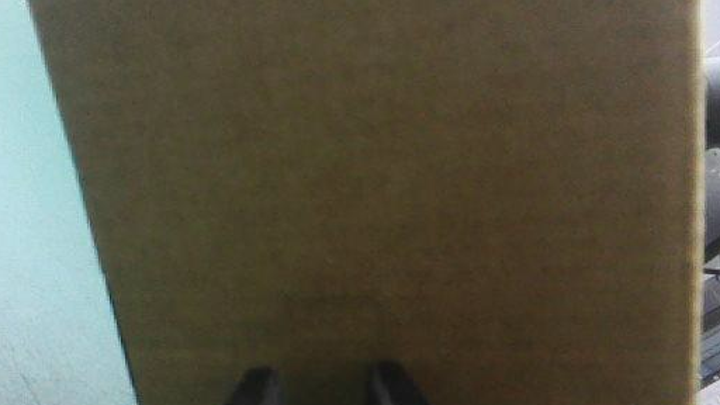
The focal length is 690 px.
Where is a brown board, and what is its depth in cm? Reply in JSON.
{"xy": [367, 144], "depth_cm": 11.2}
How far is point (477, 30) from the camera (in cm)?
10.4
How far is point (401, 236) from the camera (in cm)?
11.5
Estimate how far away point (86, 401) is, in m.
0.42
